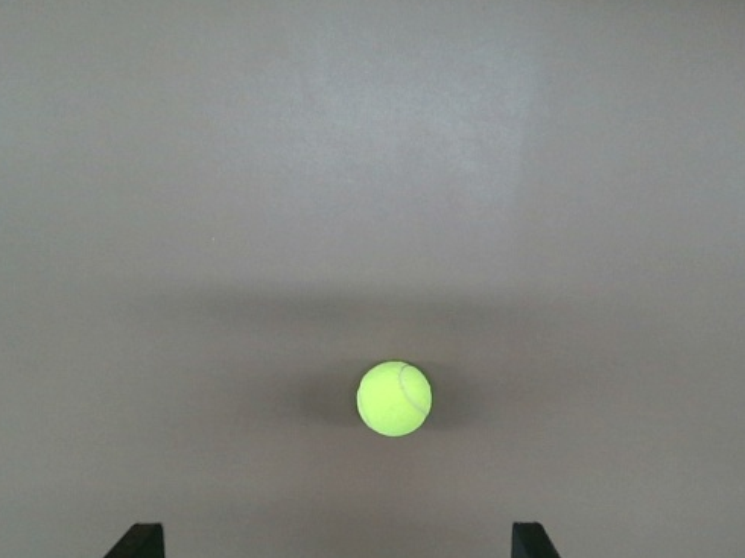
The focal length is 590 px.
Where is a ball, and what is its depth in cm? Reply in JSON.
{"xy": [396, 397], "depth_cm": 47.3}
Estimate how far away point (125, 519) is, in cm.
57.7
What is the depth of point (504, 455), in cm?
56.0
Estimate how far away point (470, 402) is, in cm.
54.9
